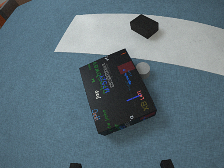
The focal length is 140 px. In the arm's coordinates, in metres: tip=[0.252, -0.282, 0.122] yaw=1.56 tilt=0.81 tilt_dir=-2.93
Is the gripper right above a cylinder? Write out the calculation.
Cylinder: at (143, 70)
Where the gripper would land if lowered straight down: (135, 155)
Error right in the image ~ 0.036 m
Error up in the image ~ 0.198 m
Image right, in the arm's axes = (cos(yaw), sin(yaw)) = (cos(1.56), sin(1.56)) = (0.011, 1.000)
Image up, in the arm's axes = (-sin(yaw), cos(yaw)) = (-1.000, 0.011)
Move = error right * image right + error up * image up = 0.036 * (0.011, 1.000) + 0.198 * (-1.000, 0.011) = (-0.198, 0.038) m
Goal = tip + move = (0.252, -0.282) + (-0.198, 0.038) = (0.054, -0.244) m
Length of the move = sqrt((-0.198)**2 + 0.038**2) = 0.202 m
Lined up (within 0.02 m)? 0.202 >= 0.02, so no
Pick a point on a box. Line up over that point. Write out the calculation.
Box: at (116, 93)
Where the gripper would land if lowered straight down: (135, 155)
Error right in the image ~ -0.029 m
Error up in the image ~ 0.133 m
Image right, in the arm's axes = (cos(yaw), sin(yaw)) = (cos(1.56), sin(1.56)) = (0.011, 1.000)
Image up, in the arm's axes = (-sin(yaw), cos(yaw)) = (-1.000, 0.011)
Move = error right * image right + error up * image up = -0.029 * (0.011, 1.000) + 0.133 * (-1.000, 0.011) = (-0.133, -0.028) m
Goal = tip + move = (0.252, -0.282) + (-0.133, -0.028) = (0.119, -0.310) m
Length of the move = sqrt((-0.133)**2 + (-0.028)**2) = 0.136 m
Lined up already (within 0.02 m)? 0.136 >= 0.02, so no
